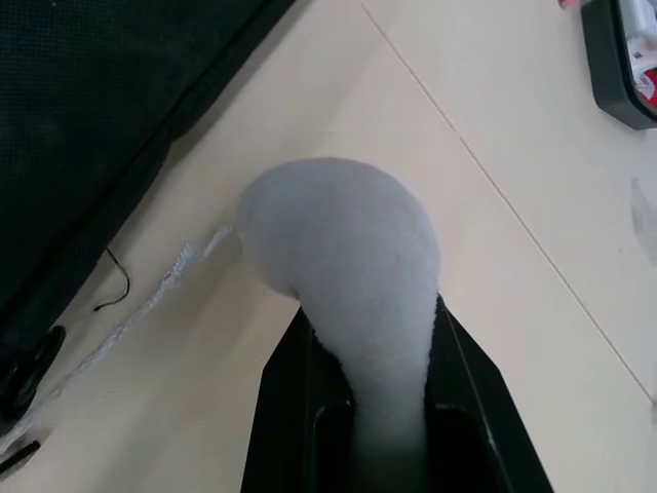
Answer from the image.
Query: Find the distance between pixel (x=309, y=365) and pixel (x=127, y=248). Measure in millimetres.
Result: From pixel (x=309, y=365) to pixel (x=127, y=248) it is 79 mm.
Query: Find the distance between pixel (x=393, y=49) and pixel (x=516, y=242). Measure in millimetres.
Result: From pixel (x=393, y=49) to pixel (x=516, y=242) it is 122 mm.
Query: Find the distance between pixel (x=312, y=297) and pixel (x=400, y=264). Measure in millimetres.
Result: From pixel (x=312, y=297) to pixel (x=400, y=264) it is 15 mm.
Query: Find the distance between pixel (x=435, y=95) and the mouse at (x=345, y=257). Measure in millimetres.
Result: From pixel (x=435, y=95) to the mouse at (x=345, y=257) it is 175 mm.
